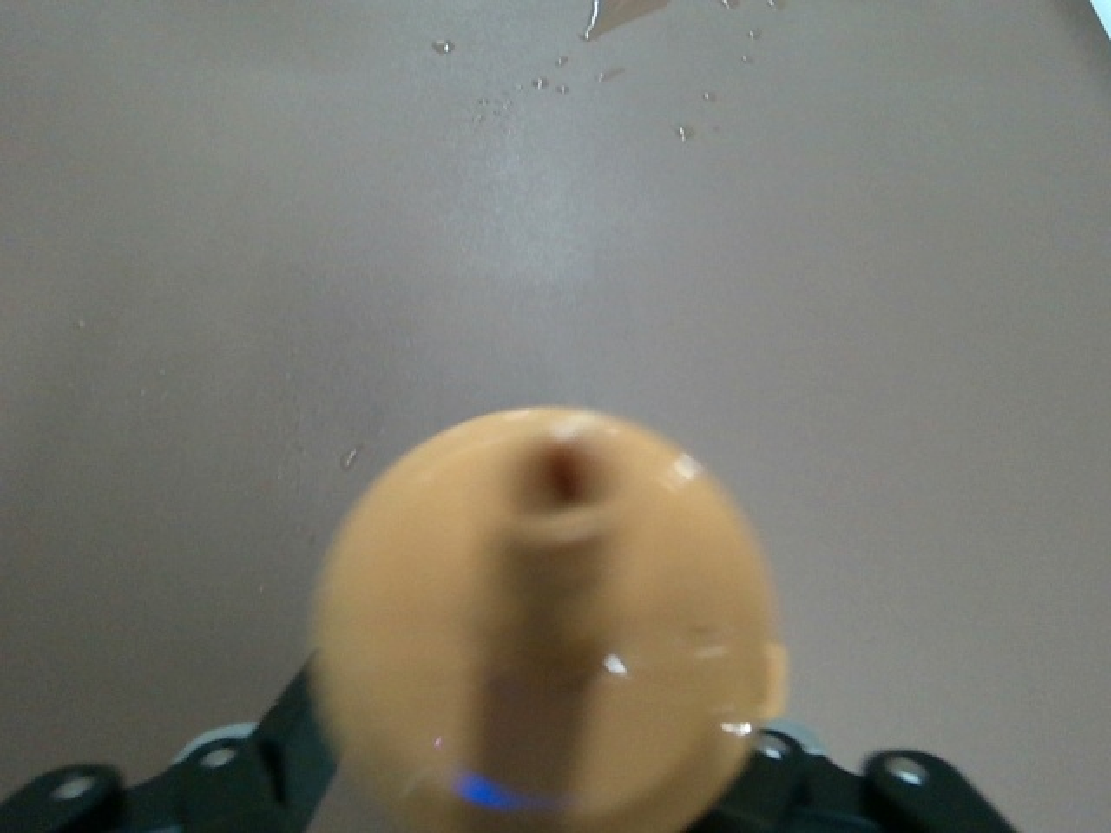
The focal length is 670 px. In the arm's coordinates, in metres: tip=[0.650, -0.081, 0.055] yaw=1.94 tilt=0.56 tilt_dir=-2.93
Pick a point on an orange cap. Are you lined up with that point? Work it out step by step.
Orange cap: pixel (547, 608)
Spot straight below the gripper: (515, 663)
Offset right in the image ≈ 0.007 m
Offset up in the image ≈ 0.009 m
Image right, in the arm's axes = (cos(yaw), sin(yaw)) = (cos(1.94), sin(1.94)) = (-0.361, 0.933)
Image up, in the arm's axes = (-sin(yaw), cos(yaw)) = (-0.933, -0.361)
Move = offset right × image right + offset up × image up = 0.007 × (-0.361, 0.933) + 0.009 × (-0.933, -0.361) = (-0.011, 0.003) m
New position = tip + move = (0.650, -0.081) + (-0.011, 0.003) = (0.639, -0.078) m
Distance to move = √((-0.011)² + 0.003²) = 0.011 m
Lined up (within 0.02 m)? 0.011 < 0.02, so yes
